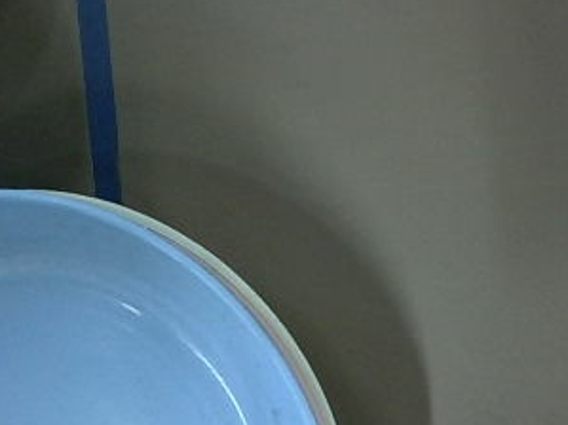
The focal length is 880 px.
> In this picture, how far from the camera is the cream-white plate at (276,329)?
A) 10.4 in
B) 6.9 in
A
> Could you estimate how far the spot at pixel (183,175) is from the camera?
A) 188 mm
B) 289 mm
B
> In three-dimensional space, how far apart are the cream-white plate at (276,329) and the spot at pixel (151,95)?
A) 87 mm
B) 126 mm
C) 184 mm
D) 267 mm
A
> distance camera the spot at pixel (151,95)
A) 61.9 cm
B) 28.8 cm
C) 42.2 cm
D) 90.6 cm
B
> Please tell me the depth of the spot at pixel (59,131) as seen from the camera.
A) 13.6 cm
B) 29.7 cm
B
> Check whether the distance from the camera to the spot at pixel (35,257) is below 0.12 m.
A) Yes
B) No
B
